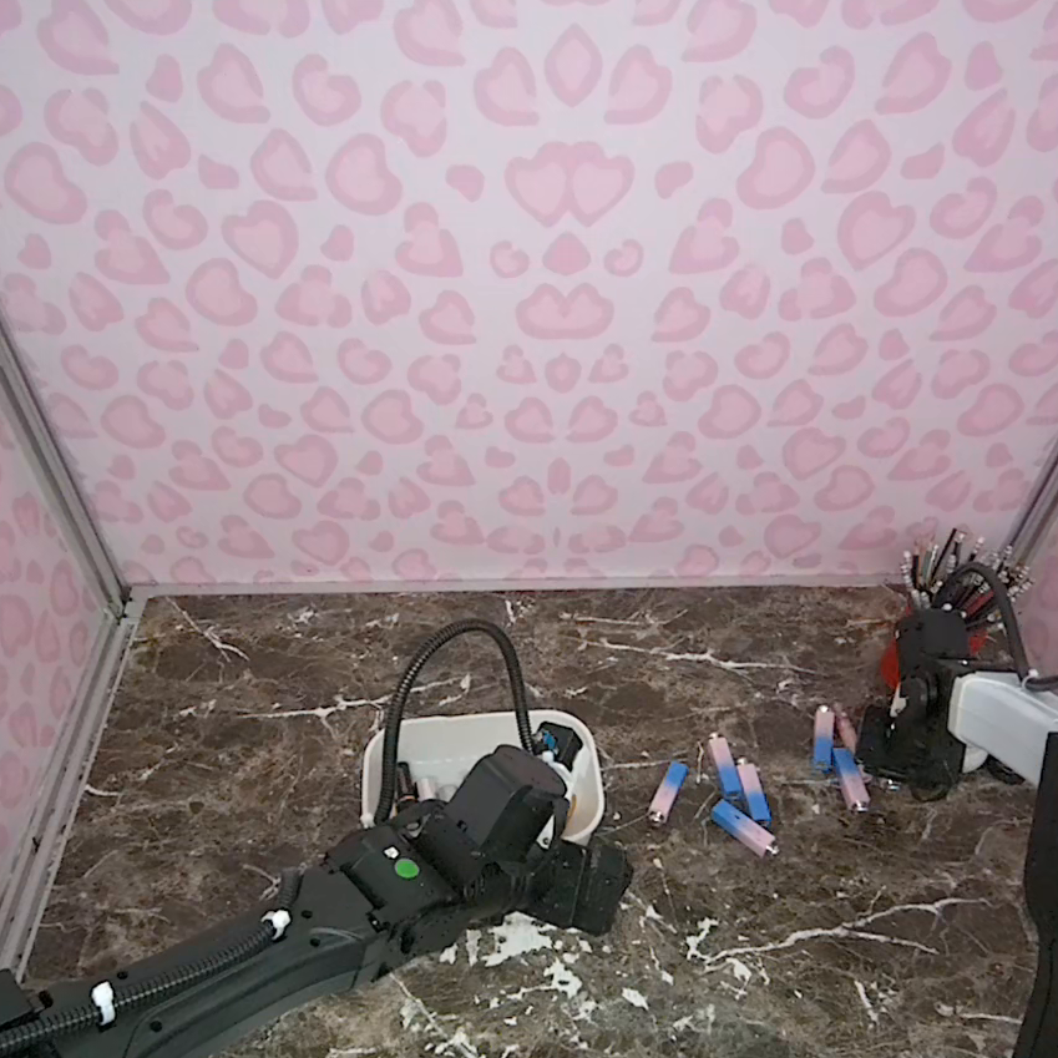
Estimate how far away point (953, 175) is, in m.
0.887
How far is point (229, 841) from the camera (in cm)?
100.1
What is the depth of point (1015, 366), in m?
1.044
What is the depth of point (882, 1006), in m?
0.884
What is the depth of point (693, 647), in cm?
117.0
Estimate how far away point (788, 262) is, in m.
0.950
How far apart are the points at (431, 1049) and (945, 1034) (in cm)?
47.6
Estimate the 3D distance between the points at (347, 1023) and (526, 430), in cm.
67.6
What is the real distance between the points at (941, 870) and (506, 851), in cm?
58.3
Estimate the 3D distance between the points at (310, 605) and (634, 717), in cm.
45.4
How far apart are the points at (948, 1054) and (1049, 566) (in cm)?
65.7
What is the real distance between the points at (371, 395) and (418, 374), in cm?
6.0
